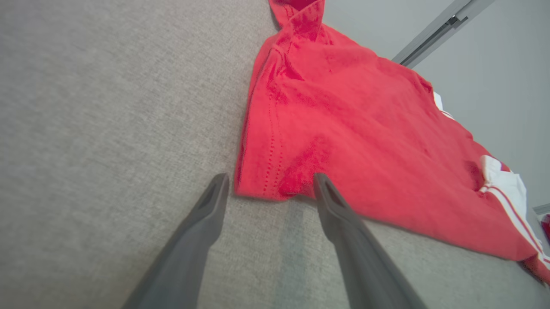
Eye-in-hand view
From the camera, how far is the spot at 246,229? Use mm.
91
Of the spot at 145,234 and the spot at 232,168, which one is farther from the camera?
spot at 232,168
I want to know how far the spot at 328,44 is from the camera. Use mm.
195
Compare the depth of the spot at 276,145 and the spot at 228,264; which is closer to the camera?
spot at 228,264
